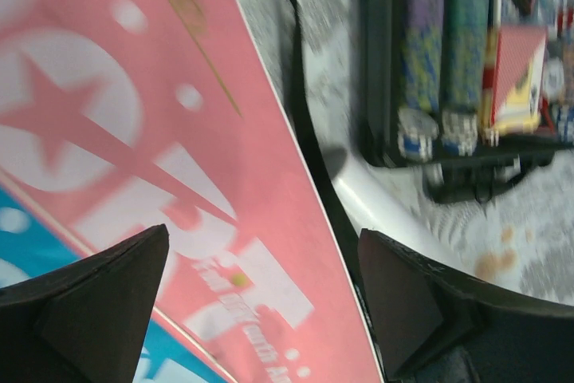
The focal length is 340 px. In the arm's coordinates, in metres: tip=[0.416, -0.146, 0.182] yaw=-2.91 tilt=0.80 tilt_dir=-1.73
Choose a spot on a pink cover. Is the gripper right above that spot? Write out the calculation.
Pink cover: at (136, 77)
Going straight down, the gripper lands at: (200, 194)
Offset right in the picture ≈ -0.045 m
Offset up in the picture ≈ 0.089 m
Picture right, in the arm's axes = (cos(yaw), sin(yaw)) = (cos(-2.91), sin(-2.91)) = (-0.973, -0.230)
Picture up, in the arm's axes = (-sin(yaw), cos(yaw)) = (0.230, -0.973)
Move = offset right × picture right + offset up × picture up = -0.045 × (-0.973, -0.230) + 0.089 × (0.230, -0.973) = (0.064, -0.076) m
Goal = tip + move = (0.416, -0.146) + (0.064, -0.076) = (0.480, -0.222) m
Length of the move = √(0.064² + (-0.076)²) = 0.099 m
Lined up (within 0.02 m)? 0.099 ≥ 0.02, so no
